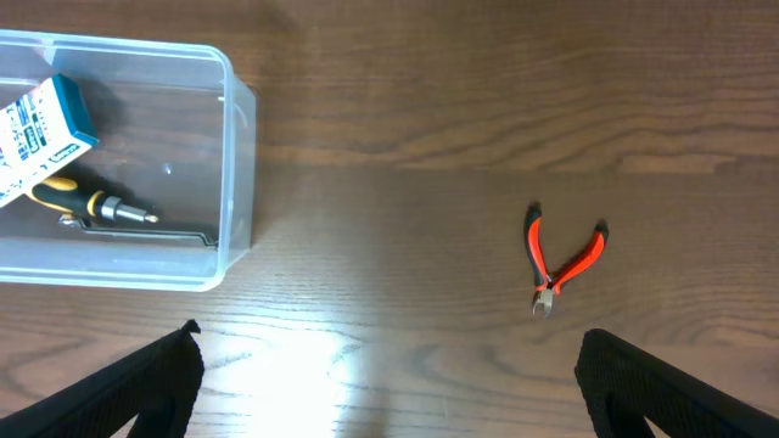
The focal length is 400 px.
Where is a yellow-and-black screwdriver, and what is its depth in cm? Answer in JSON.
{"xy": [55, 194], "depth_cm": 36.5}
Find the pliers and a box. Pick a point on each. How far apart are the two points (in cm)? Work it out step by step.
Pliers: pixel (550, 284), depth ≈ 40.0 cm
Box: pixel (172, 105), depth ≈ 38.7 cm
Offset in the image plane ≈ 41.8 cm
Depth offset = 40.0 - 38.7 = 1.3 cm
Straight-line distance = sqrt(offset in the image plane^2 + depth offset^2) = sqrt(41.8^2 + 1.3^2) = 41.8 cm
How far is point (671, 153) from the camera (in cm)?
39.7
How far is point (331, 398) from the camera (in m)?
0.414
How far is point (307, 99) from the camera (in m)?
0.390
